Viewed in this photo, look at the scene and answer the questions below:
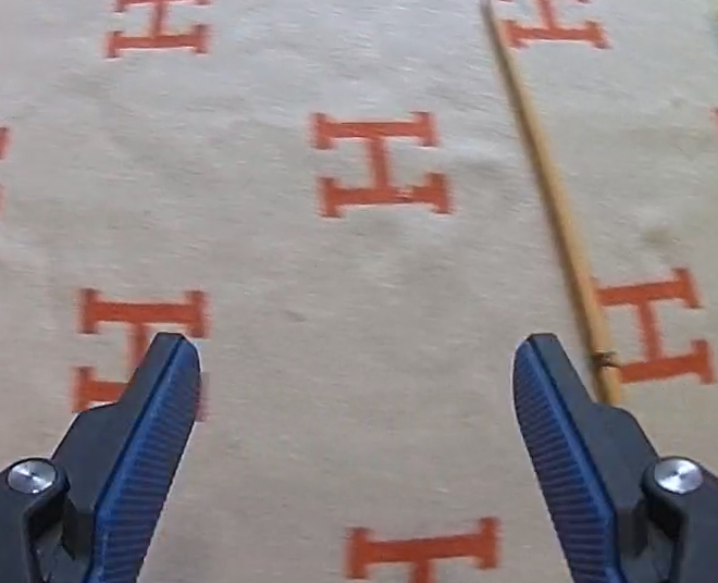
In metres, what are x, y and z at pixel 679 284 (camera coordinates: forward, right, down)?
(0.230, 0.119, 0.001)

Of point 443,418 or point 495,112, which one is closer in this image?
point 443,418

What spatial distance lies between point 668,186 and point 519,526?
0.468ft

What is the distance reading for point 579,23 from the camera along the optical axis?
0.894 feet

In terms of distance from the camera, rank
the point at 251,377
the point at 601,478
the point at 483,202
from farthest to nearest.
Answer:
the point at 483,202, the point at 251,377, the point at 601,478

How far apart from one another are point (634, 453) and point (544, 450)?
0.018 m

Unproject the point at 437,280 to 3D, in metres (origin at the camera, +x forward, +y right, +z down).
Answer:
(0.230, 0.027, -0.004)

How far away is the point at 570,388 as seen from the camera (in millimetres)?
105

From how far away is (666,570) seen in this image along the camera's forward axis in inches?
2.83

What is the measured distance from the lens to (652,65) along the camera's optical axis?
10.46 inches

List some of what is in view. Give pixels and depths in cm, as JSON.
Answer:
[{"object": "beige cloth", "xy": [212, 156], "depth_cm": 24.6}]

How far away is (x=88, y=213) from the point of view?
0.776 feet

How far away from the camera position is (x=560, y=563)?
19.6 cm

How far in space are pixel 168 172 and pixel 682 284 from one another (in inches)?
7.79

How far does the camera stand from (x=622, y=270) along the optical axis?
0.232 metres

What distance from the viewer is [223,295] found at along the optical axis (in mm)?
227

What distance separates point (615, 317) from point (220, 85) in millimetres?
176

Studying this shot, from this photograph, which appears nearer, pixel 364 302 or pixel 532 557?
pixel 532 557
